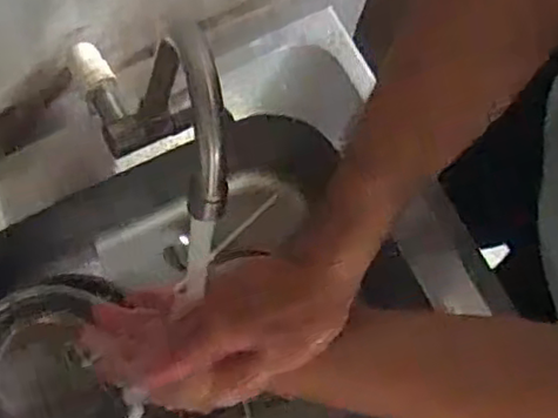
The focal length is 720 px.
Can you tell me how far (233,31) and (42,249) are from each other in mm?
295

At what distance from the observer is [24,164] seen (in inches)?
24.58

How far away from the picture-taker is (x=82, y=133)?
631 mm

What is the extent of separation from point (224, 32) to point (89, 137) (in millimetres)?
165

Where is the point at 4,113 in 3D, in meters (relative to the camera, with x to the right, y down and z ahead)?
(-0.246, -0.086, 0.624)

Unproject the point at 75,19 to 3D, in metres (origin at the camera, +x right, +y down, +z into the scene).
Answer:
(-0.156, -0.145, 0.545)

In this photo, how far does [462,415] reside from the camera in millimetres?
420

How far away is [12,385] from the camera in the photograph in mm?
682

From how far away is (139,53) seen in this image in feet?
2.135

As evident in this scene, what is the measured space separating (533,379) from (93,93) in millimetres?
365

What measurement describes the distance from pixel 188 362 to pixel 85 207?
313 millimetres

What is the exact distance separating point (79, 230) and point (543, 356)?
1.587 ft

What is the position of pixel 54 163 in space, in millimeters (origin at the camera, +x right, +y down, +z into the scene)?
(-202, -41, 632)

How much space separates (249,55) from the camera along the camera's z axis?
0.670 meters

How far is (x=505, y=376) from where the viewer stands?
419mm

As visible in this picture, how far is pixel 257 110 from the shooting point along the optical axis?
0.688 metres

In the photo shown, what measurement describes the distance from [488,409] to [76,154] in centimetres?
40.2

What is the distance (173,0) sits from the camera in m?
0.595
